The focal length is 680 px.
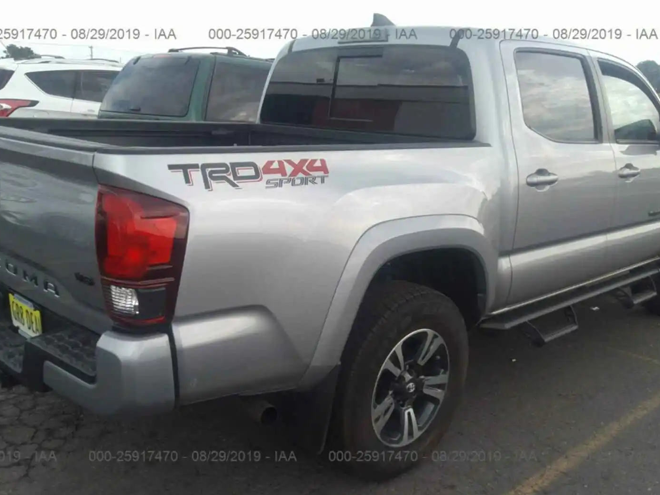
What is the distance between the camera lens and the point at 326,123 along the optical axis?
13.1 ft

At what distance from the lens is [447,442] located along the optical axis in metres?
3.37

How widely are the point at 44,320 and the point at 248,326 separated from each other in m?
0.85

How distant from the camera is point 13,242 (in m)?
2.56

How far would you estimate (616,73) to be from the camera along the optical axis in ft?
13.9

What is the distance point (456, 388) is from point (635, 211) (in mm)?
1892

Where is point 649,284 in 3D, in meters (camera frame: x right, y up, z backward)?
(2.26, -0.26, -4.83)

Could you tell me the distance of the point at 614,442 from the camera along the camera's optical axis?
3.42m

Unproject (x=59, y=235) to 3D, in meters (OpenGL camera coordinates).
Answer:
(-0.91, 0.04, -2.27)

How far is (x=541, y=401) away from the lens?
3.86 metres

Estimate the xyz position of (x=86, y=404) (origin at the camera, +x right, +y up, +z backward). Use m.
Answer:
(-0.81, -0.52, -2.23)

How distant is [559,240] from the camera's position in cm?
367

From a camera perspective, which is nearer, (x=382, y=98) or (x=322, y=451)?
(x=322, y=451)

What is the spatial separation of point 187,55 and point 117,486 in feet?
15.3

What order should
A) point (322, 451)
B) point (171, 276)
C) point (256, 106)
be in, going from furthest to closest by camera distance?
point (256, 106) > point (322, 451) > point (171, 276)

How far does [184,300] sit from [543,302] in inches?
92.9

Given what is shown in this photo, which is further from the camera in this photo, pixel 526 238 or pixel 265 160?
pixel 526 238

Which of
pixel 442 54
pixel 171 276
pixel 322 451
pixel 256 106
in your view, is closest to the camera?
pixel 171 276

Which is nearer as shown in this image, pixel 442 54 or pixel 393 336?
pixel 393 336

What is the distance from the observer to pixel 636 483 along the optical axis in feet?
10.0

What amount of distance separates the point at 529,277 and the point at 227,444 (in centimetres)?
174

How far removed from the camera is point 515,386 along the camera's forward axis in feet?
13.3

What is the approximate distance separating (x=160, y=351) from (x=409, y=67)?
211 centimetres
